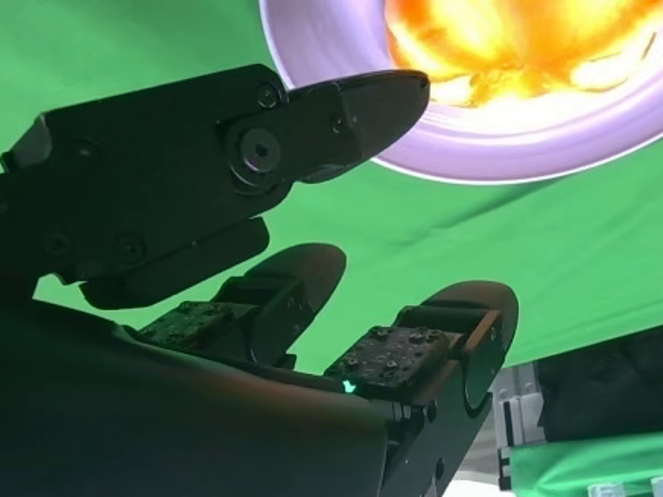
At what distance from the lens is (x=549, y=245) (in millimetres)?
380

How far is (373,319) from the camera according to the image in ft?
1.603

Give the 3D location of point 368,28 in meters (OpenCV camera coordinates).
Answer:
(0.015, -0.086, 0.233)

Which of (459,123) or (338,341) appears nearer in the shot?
(459,123)

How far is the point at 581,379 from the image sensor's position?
790 millimetres

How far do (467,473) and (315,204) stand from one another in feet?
2.233

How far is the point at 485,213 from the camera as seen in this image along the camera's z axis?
1.155 ft

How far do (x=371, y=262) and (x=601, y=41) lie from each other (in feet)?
0.786

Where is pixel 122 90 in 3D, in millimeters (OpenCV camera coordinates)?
(-94, -71, 281)

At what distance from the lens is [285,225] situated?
14.66 inches

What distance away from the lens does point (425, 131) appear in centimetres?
27.5

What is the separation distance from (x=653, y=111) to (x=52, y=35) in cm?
25.7

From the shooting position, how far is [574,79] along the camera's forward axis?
0.205 meters

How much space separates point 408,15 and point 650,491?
2.600 ft

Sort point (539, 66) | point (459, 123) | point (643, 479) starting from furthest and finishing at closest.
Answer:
1. point (643, 479)
2. point (459, 123)
3. point (539, 66)

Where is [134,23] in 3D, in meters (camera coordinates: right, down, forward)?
(-0.078, -0.090, 0.250)

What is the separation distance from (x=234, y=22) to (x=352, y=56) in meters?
0.049

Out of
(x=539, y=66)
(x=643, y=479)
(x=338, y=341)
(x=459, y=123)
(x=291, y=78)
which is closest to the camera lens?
(x=539, y=66)

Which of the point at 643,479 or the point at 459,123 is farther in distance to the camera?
the point at 643,479

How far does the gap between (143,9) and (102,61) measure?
0.037 metres

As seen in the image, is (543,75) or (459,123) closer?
(543,75)

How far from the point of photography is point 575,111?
0.263m

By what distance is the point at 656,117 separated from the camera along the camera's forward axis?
251 millimetres
